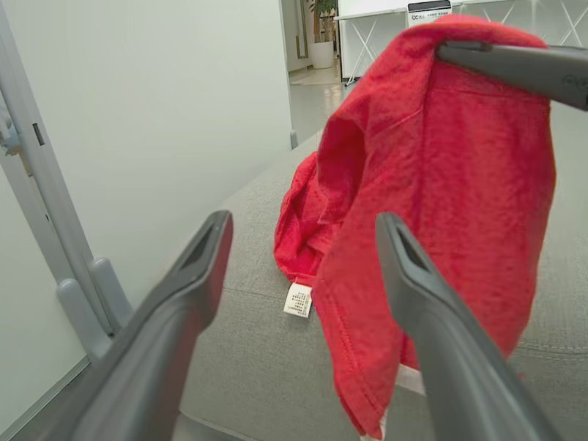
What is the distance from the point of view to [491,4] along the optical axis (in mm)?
2687

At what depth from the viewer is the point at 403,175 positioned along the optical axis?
0.171 meters

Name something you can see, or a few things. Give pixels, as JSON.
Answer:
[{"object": "held garment", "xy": [447, 193]}]

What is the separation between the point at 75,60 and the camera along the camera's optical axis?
1.846 feet

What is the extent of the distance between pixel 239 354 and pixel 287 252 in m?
0.122

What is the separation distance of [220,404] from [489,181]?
40.2 centimetres

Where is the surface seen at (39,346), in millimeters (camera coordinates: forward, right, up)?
(566, -405, -202)

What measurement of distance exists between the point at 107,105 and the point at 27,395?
0.492 meters

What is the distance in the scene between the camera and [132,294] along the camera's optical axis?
28.55 inches

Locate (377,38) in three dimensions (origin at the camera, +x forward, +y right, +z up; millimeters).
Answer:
(3255, 780, 1692)

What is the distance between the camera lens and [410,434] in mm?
323

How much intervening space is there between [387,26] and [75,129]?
3274 mm

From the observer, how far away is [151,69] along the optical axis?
70.7 centimetres

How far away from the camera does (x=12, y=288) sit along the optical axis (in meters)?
0.521

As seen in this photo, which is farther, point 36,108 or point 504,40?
point 36,108

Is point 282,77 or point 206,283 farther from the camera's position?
point 282,77

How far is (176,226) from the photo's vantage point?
2.710 feet
